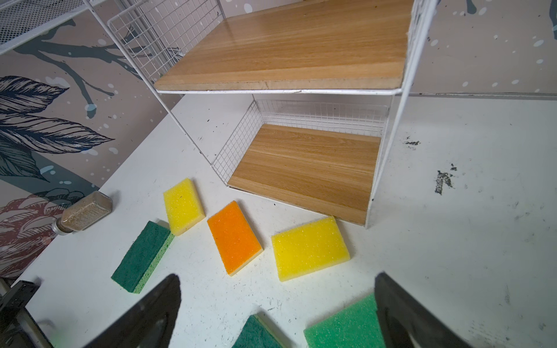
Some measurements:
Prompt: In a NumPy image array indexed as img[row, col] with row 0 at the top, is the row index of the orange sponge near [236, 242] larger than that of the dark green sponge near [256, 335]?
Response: No.

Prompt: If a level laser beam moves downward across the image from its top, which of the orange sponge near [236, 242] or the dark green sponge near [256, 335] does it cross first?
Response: The orange sponge.

